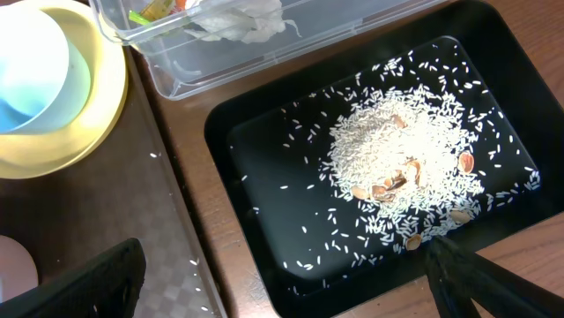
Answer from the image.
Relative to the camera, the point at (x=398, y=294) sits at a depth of 244 millimetres.
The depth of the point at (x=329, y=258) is 250 millimetres.
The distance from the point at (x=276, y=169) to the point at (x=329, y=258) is 92 millimetres.
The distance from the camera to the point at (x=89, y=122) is 278 millimetres.
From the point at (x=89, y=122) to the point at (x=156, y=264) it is 152 millimetres.
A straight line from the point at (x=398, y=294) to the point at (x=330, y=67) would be 209 millimetres long.
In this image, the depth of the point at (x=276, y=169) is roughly 266 millimetres.
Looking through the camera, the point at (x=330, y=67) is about 264 millimetres away.
